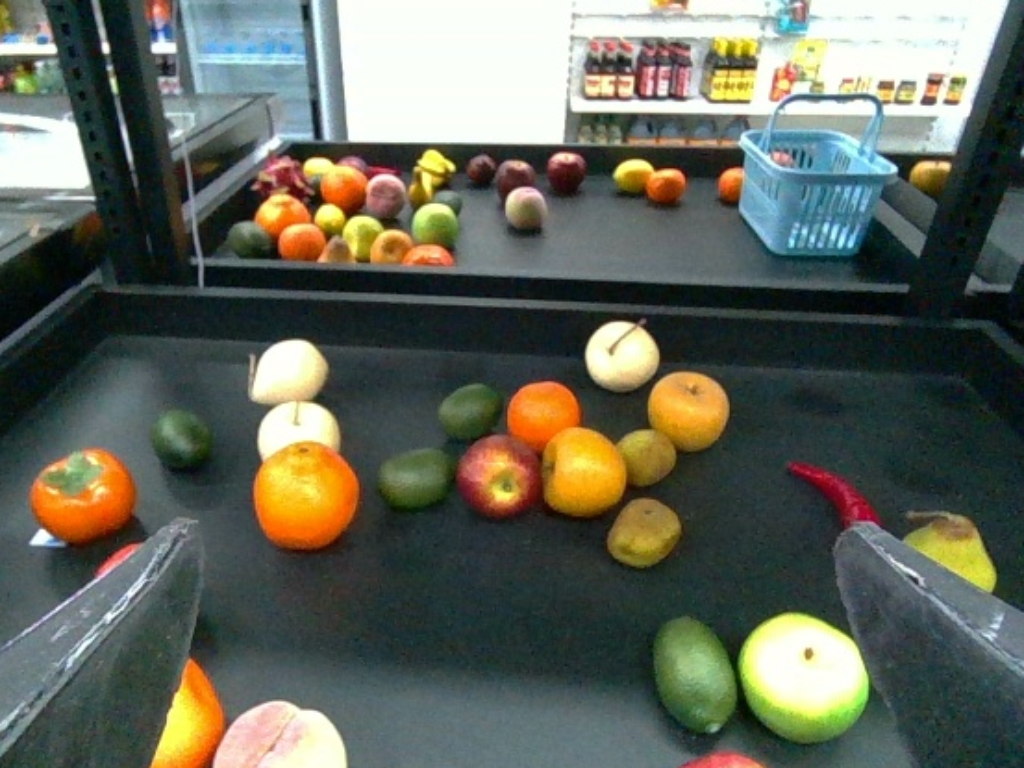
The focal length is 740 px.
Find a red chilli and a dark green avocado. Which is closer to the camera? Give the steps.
Red chilli: at (832, 493), depth ≈ 72.9 cm
Dark green avocado: at (693, 672), depth ≈ 52.7 cm
Compare the depths: 52.7 < 72.9
Closer: dark green avocado
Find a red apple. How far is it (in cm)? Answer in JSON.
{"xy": [500, 476], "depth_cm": 70.3}
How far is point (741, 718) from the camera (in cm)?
53.5
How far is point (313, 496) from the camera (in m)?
0.650
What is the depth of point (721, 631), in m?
0.602
